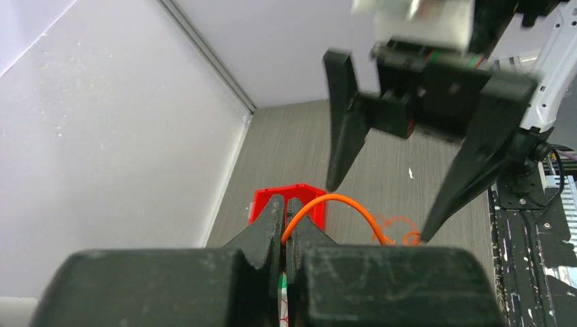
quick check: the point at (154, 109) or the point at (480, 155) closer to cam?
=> The point at (480, 155)
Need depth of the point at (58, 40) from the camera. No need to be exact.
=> 0.58 meters
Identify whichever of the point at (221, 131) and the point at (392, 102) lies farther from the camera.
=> The point at (221, 131)
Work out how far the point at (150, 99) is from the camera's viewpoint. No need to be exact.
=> 0.75 meters
